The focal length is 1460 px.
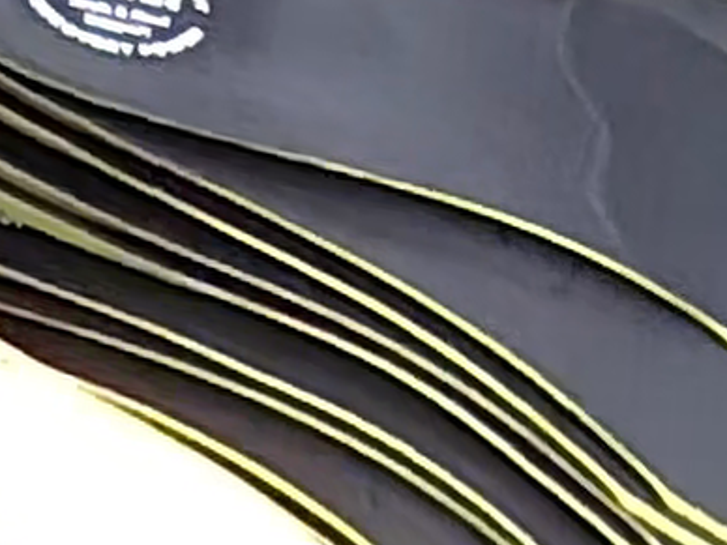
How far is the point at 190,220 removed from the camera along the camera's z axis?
33.6 centimetres

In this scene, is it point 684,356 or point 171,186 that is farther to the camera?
point 684,356

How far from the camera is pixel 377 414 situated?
352mm

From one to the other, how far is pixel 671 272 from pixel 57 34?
0.538 ft

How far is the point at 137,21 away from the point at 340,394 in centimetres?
10.1

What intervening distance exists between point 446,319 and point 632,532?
0.070 m

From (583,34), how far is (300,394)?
0.435 feet

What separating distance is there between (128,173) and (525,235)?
0.096 metres

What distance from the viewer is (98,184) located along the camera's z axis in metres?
0.339

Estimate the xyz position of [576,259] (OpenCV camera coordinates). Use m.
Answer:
(0.053, -0.003, 0.365)

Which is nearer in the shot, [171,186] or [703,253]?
[171,186]

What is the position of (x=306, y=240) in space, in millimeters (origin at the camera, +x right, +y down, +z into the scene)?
(-13, -7, 331)

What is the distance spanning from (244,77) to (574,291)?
96 millimetres

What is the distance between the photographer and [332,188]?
0.341 metres

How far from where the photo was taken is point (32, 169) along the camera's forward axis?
0.343 meters

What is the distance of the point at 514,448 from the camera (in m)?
0.346

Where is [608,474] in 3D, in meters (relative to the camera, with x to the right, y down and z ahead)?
(0.058, 0.048, 0.344)

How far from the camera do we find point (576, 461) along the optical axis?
1.129ft

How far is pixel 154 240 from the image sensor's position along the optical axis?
1.120ft

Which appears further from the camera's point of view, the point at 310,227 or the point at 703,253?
the point at 703,253

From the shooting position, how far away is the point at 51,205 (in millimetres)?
346
